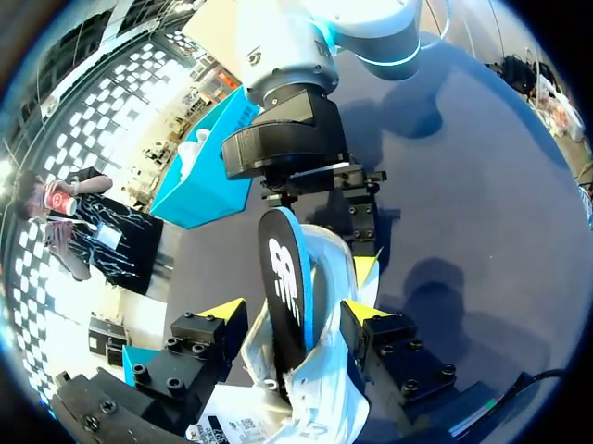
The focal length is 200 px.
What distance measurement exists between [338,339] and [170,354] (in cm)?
11.0

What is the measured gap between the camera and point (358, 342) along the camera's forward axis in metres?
0.08

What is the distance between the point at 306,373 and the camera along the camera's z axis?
99 mm

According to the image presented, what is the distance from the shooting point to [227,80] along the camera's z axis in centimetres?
287.4

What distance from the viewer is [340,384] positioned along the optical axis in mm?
111

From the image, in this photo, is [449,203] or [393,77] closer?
[449,203]

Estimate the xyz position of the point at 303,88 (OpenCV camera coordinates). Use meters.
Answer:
(0.007, -0.118, 0.137)

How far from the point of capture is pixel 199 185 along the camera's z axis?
1.051 ft

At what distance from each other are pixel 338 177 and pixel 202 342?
0.455 feet

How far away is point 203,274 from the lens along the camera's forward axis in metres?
0.41

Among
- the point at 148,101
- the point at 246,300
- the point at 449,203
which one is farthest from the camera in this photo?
the point at 148,101

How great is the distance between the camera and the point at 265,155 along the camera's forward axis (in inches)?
4.32

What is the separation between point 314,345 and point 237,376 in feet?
0.77

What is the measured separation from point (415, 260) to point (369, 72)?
47.5 cm

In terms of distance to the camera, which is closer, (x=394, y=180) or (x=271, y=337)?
(x=271, y=337)

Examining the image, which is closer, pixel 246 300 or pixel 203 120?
pixel 246 300

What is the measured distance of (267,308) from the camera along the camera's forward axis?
0.16 meters

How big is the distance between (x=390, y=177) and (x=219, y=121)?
0.36 metres

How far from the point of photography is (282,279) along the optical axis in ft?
0.44

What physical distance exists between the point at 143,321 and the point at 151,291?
3.53m

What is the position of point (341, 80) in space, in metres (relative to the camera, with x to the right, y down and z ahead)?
(0.127, -0.401, 0.413)

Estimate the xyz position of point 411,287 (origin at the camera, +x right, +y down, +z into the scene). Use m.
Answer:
(0.122, 0.063, 0.172)

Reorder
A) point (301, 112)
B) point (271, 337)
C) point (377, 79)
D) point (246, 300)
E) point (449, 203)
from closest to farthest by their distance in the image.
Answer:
point (301, 112) → point (271, 337) → point (449, 203) → point (246, 300) → point (377, 79)
